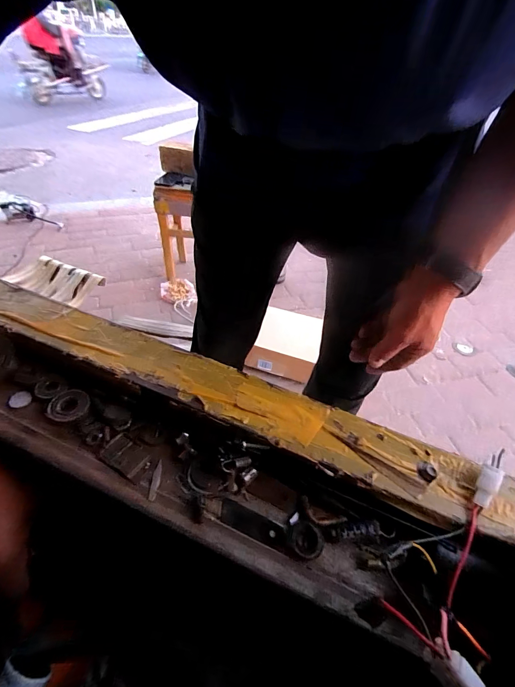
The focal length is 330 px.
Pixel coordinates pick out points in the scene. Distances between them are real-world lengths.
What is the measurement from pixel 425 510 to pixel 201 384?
19.8 centimetres

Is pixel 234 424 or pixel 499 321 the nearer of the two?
pixel 234 424

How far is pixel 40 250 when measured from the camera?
1.65m

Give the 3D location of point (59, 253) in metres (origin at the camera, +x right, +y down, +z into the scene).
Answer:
(-1.013, -0.459, 1.663)

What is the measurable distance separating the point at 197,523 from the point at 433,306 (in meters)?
0.33

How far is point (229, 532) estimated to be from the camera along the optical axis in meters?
0.25

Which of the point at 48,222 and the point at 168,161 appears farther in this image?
the point at 48,222

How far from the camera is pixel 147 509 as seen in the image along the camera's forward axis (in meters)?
0.26

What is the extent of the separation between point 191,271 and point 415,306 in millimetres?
1381

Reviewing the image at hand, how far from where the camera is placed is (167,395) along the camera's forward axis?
282mm

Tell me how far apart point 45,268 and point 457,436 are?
1.47 metres

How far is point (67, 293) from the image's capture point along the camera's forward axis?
1.07 meters

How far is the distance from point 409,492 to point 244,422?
0.13 m

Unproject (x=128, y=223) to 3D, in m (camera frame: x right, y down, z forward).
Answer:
(-0.761, -0.707, 1.927)

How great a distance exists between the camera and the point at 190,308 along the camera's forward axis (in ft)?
4.58

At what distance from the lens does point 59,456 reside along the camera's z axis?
0.28m

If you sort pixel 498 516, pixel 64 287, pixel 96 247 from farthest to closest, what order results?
pixel 96 247 → pixel 64 287 → pixel 498 516

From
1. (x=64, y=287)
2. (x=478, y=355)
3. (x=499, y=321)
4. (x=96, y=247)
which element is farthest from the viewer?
(x=96, y=247)

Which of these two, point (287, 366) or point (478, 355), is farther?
point (478, 355)

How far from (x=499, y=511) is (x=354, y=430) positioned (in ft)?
0.37

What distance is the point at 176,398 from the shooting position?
0.28 metres

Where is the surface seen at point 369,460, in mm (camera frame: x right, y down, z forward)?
(88, 92, 255)

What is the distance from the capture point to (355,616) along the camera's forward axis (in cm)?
21.4
